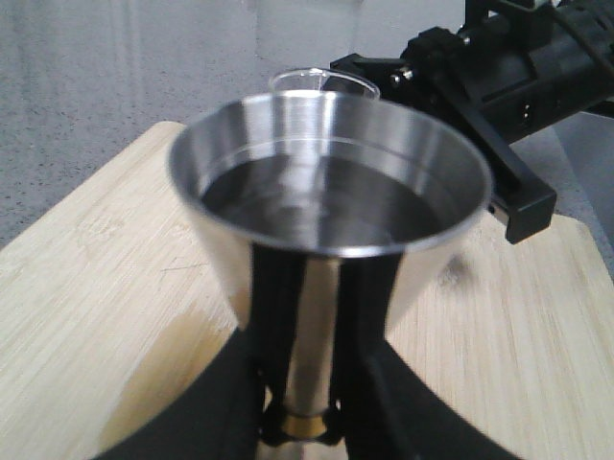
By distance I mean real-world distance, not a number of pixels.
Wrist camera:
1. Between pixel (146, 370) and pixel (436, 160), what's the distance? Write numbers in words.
five inches
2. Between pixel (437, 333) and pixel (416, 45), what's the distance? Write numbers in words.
five inches
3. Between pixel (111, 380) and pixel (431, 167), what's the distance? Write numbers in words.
five inches
